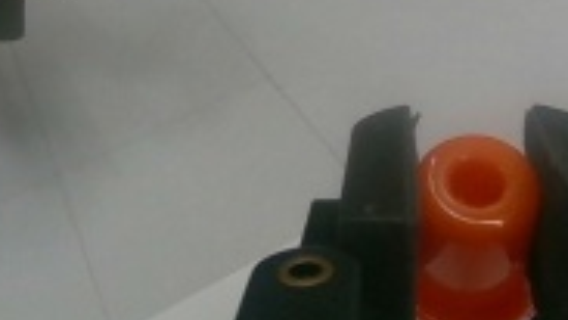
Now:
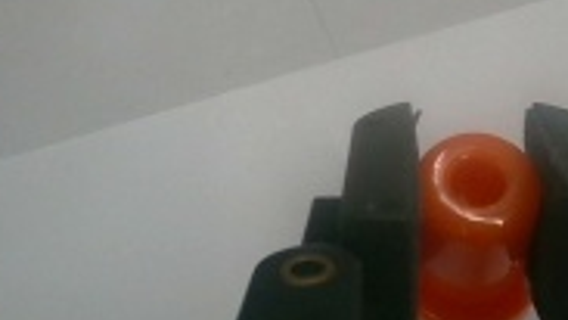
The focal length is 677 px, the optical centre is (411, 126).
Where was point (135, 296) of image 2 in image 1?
out of view
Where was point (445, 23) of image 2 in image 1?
[191, 292]
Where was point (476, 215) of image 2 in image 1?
moved
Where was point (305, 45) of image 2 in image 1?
out of view
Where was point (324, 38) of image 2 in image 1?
out of view
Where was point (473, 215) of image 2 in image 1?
moved
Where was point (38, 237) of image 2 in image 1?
out of view
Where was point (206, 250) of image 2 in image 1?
out of view
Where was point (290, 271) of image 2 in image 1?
on the gripper
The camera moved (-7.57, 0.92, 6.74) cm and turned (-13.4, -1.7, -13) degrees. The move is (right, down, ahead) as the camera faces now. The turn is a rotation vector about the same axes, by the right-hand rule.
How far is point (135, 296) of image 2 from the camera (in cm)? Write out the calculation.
In image 1: out of view, so can't triangulate
Depth by eye ≈ 11.7 cm
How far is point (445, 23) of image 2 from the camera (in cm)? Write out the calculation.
In image 1: (191, 292)
Lens distortion: small
Corrected for the turn = (191, 292) rotated by (13.4, 1.7, 13) degrees = (204, 82)
Disparity in x = 204 - 445 = -241 px
Pixels from centre = 204 - 411 = -207 px
Depth = (focal length × move right - pixels from centre × move ahead) / disparity = (677 × (-7.57) - (-207) × 6.74) / (-241) = (-5124.89 - (-1395.18)) / (-241) = -3729.71 / (-241) = 15.5 cm
